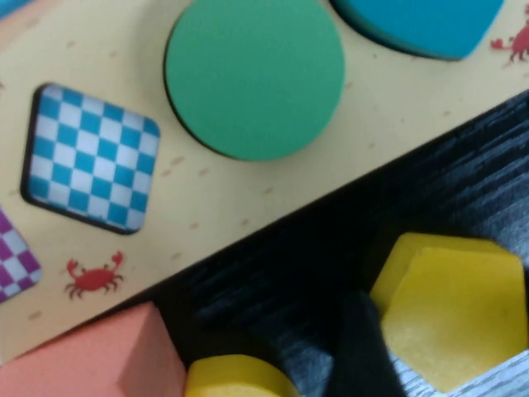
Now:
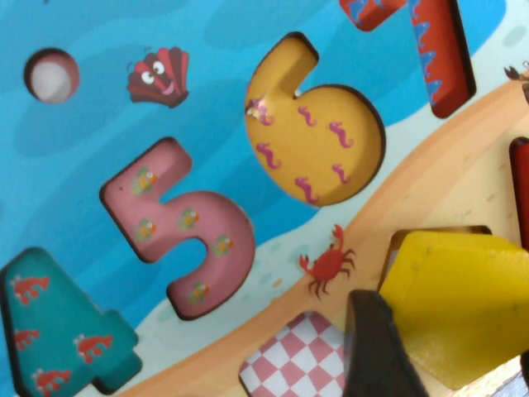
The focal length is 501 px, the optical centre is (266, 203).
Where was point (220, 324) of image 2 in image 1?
out of view
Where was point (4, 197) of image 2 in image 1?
out of view
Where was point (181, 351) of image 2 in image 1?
out of view
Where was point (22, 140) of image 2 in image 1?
out of view
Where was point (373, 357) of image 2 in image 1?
on the gripper
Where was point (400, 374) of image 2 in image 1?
on the gripper
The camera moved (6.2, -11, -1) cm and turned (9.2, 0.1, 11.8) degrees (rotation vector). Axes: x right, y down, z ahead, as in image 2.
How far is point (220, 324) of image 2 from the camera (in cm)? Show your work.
Same point in image 1: out of view, so can't triangulate
Depth by eye ≈ 16.4 cm
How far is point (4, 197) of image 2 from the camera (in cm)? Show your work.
Same point in image 1: out of view, so can't triangulate
Depth by eye ≈ 15.7 cm
